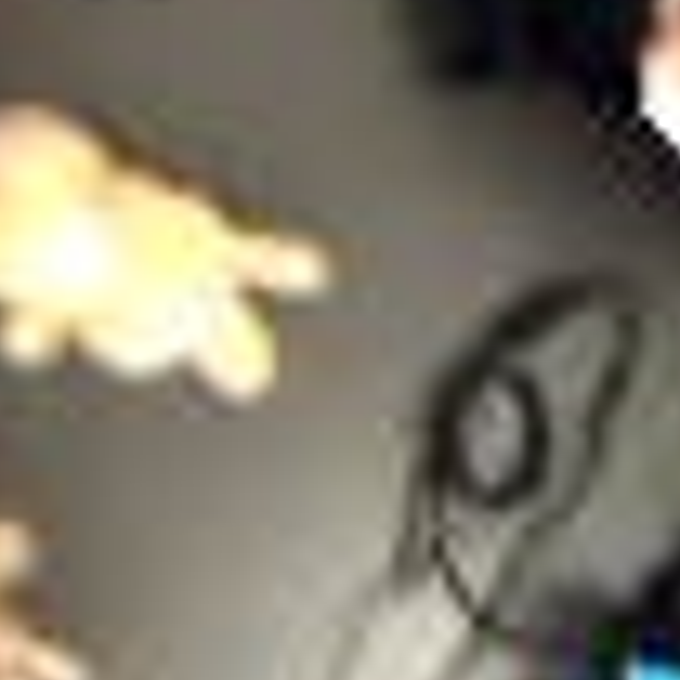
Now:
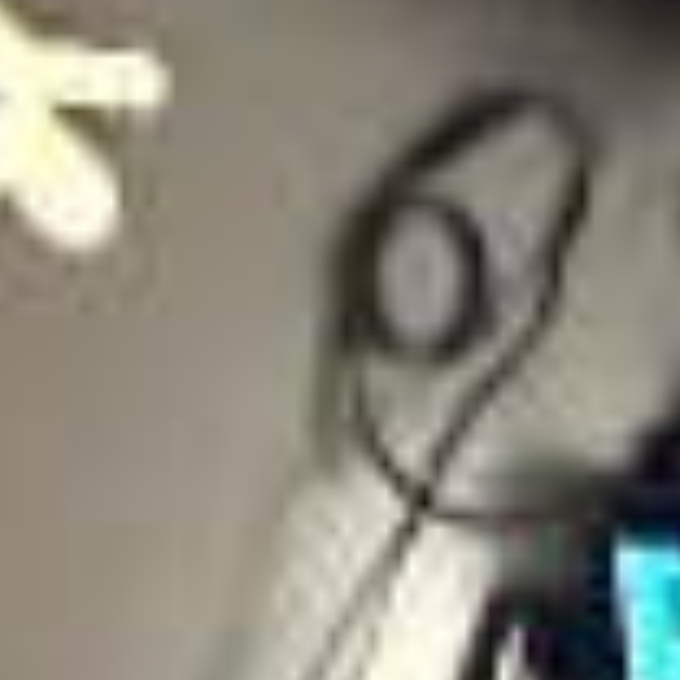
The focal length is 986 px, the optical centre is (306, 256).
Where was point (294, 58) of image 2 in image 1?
[414, 244]
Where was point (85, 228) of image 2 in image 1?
[245, 384]
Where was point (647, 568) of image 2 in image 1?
out of view
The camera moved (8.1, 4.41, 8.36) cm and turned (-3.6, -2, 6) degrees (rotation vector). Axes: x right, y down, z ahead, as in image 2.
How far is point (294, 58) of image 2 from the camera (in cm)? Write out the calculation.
Same point in image 1: (414, 244)
Lens distortion: small
With the camera's turn undone = (414, 244) rotated by (3.6, 2, -6) degrees = (444, 169)
Shift in x = 444 - 294 = 150 px
Pixels from centre = 444 - 306 = 138 px
Depth = (focal length * move right - pixels from centre * move ahead) / shift = (986 * 8.1 - 138 * 8.36) / 150 = (7986.6 - 1153.68) / 150 = 6832.92 / 150 = 45.6 cm
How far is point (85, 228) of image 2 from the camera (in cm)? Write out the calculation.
Same point in image 1: (245, 384)
Lens distortion: small
With the camera's turn undone = (245, 384) rotated by (3.6, 2, -6) degrees = (290, 325)
Shift in x = 290 - 85 = 205 px
Pixels from centre = 290 - 306 = -16 px
Depth = (focal length * move right - pixels from centre * move ahead) / shift = (986 * 8.1 - (-16) * 8.36) / 205 = (7986.6 - (-133.76)) / 205 = 8120.36 / 205 = 39.6 cm
